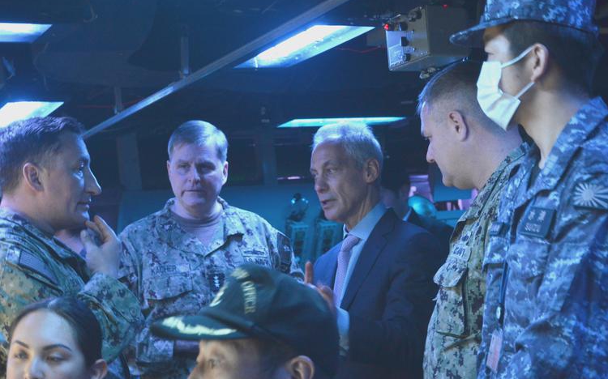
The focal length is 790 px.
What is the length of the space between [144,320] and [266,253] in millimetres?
648

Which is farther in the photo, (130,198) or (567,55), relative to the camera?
(130,198)

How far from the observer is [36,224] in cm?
280

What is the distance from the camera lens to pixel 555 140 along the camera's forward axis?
73.8 inches

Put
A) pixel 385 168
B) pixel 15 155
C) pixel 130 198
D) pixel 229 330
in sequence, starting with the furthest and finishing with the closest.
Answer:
pixel 130 198
pixel 385 168
pixel 15 155
pixel 229 330

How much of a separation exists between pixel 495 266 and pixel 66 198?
1605 mm

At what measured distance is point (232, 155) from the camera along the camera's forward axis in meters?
8.81

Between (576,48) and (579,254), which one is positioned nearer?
(579,254)

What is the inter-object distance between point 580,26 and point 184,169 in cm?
200

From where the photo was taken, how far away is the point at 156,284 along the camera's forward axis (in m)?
3.29

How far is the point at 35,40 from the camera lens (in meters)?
4.23

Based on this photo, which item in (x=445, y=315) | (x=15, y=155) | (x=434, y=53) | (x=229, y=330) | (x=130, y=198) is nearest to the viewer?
(x=229, y=330)

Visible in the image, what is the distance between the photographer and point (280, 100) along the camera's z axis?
24.4ft

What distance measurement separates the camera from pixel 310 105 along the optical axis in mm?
7446

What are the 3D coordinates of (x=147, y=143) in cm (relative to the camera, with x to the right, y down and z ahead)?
(-167, -49, 850)

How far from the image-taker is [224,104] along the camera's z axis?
7.57 meters

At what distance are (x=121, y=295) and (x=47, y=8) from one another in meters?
1.58

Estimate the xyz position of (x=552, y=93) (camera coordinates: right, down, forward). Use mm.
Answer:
(613, -237, 1922)

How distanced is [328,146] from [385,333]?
3.23ft

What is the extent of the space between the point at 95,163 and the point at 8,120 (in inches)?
63.4

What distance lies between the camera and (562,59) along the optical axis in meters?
1.94

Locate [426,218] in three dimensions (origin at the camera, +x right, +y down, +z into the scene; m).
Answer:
(0.90, 0.21, 5.79)
